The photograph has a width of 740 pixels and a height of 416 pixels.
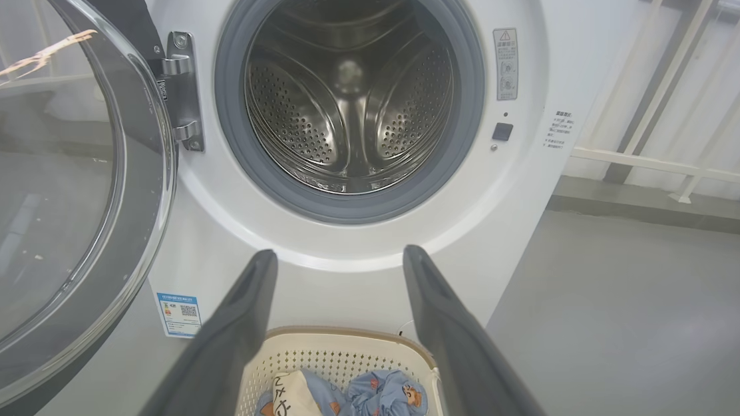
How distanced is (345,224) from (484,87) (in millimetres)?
263

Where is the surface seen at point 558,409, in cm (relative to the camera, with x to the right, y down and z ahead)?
(35.0, 37.3, 59.7)

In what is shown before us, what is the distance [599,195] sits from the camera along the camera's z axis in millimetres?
1422

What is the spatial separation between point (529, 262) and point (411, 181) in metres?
0.723

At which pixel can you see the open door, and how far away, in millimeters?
(24, 186), 226 millimeters

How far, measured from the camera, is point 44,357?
0.192 meters

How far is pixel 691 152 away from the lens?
4.727 ft

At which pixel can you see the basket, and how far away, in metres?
[335,357], 0.531 metres

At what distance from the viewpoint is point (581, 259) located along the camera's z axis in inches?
42.90

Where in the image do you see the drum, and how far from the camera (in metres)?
(350, 92), 0.431 metres

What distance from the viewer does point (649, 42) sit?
1260 mm

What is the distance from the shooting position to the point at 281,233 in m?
0.495

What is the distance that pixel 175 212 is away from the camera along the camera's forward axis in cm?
44.3

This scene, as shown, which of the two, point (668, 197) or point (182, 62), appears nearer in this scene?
point (182, 62)

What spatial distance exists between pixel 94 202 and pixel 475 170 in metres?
0.442

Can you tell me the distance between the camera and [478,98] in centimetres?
41.8

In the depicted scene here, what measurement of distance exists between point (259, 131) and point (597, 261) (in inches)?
45.07

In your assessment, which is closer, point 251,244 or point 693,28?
point 251,244

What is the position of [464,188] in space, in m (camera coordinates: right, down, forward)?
(0.136, -0.026, 0.479)

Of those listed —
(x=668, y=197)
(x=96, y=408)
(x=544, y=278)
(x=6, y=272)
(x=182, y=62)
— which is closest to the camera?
(x=6, y=272)
